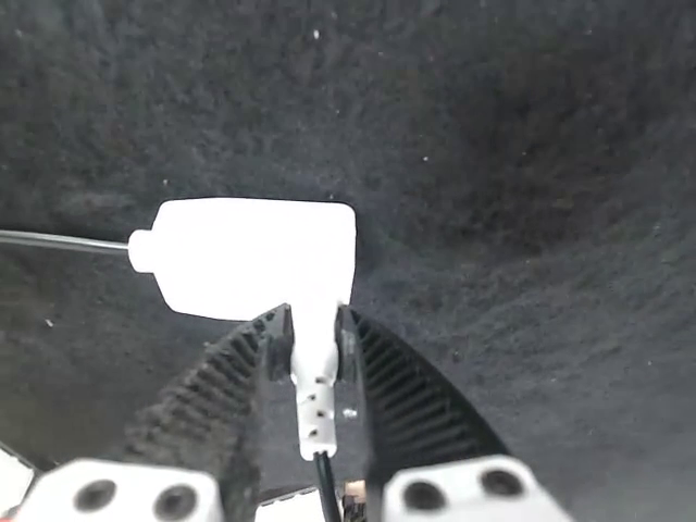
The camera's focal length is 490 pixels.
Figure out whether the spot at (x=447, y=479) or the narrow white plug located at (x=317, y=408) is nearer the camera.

The spot at (x=447, y=479) is in front.

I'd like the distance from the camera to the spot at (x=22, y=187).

4.9 inches or so.

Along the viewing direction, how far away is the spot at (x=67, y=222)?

The depth is 5.2 inches.

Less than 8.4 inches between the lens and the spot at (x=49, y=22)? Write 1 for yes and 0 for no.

1

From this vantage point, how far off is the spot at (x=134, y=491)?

Its depth is about 2.9 inches.

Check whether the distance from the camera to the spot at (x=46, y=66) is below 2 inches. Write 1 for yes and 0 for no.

0

